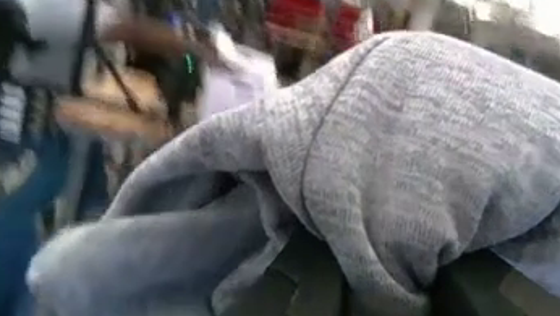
Along the viewing direction, how far away is the surface at (128, 130)?
172.9 cm.

Give me the depth of the surface at (405, 260).
7.7 cm.

Find the depth of the surface at (381, 248).
7.7 cm.

For the surface at (402, 76) and the surface at (10, 269), which is farther from the camera?
The surface at (10, 269).

What distance is there between the surface at (128, 130) and the surface at (402, 76)?
172.3 cm.

Give the depth of the surface at (428, 51) relative to the camera.
8.7 cm.

What's the depth to the surface at (180, 154)?
9.7 cm.

